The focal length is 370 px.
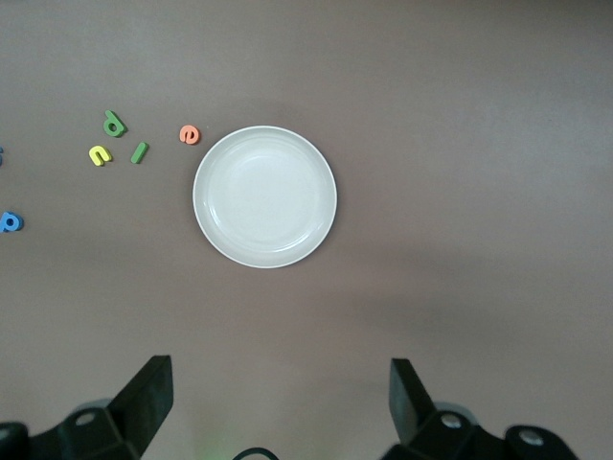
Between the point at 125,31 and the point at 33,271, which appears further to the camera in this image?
the point at 33,271

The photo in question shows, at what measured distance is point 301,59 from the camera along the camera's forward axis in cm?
49.5

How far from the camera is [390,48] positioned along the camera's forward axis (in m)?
0.49

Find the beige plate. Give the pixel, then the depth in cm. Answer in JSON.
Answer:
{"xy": [263, 195], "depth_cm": 53.2}

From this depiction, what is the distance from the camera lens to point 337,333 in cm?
58.5

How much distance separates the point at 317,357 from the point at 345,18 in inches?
19.52

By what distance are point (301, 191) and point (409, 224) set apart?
16.7 cm

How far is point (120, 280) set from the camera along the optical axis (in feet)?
1.85

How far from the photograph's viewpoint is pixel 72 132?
0.51m

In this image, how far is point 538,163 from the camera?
1.738 feet

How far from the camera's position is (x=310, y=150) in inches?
19.87

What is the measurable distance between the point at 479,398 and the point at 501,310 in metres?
0.16

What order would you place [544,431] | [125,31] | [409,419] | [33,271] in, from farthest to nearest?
[33,271]
[125,31]
[409,419]
[544,431]

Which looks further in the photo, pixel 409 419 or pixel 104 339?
pixel 104 339

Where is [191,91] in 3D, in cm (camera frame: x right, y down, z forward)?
(-16.1, -19.1, 50.3)

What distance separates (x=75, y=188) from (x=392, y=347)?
0.54 m

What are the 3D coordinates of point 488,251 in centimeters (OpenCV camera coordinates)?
(27.2, 3.0, 55.8)

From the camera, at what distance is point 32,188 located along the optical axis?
0.53m
